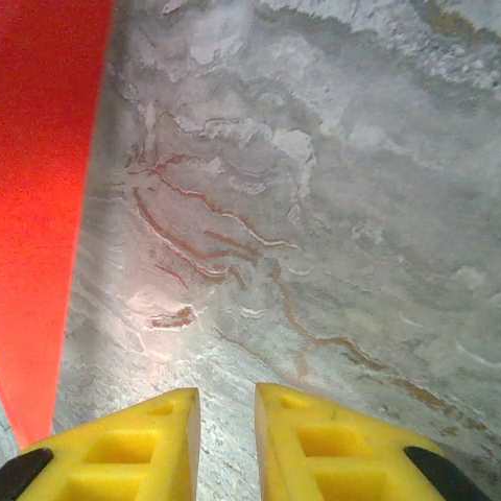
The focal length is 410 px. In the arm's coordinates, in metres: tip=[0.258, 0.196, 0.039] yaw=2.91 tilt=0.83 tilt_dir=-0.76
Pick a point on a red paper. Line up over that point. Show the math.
Red paper: pixel (3, 189)
Spot straight below the gripper: (291, 374)
Offset right in the image ≈ -0.081 m
Offset up in the image ≈ 0.055 m
Image right, in the arm's axes = (cos(yaw), sin(yaw)) = (cos(2.91), sin(2.91)) = (-0.973, 0.230)
Image up, in the arm's axes = (-sin(yaw), cos(yaw)) = (-0.230, -0.973)
Move = offset right * image right + offset up * image up = -0.081 * (-0.973, 0.230) + 0.055 * (-0.230, -0.973) = (0.066, -0.072) m
Goal = tip + move = (0.258, 0.196) + (0.066, -0.072) = (0.324, 0.124) m
Distance to move = sqrt(0.066^2 + (-0.072)^2) = 0.098 m
Lined up to begin with (within 0.02 m)? 0.098 >= 0.02, so no
